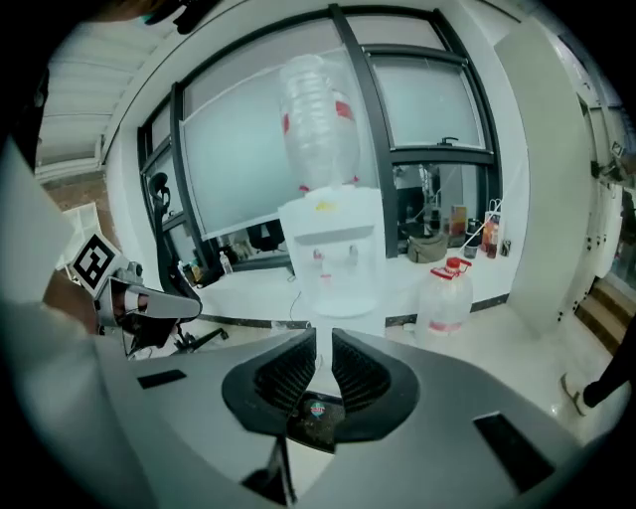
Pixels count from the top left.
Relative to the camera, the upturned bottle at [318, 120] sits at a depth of 13.7 inches.
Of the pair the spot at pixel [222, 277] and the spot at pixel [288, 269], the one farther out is the spot at pixel [222, 277].
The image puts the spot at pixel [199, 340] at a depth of 32.9 inches.
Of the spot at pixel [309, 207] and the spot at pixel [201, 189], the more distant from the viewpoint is the spot at pixel [201, 189].
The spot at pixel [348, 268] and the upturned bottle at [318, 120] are 18.2 inches apart.
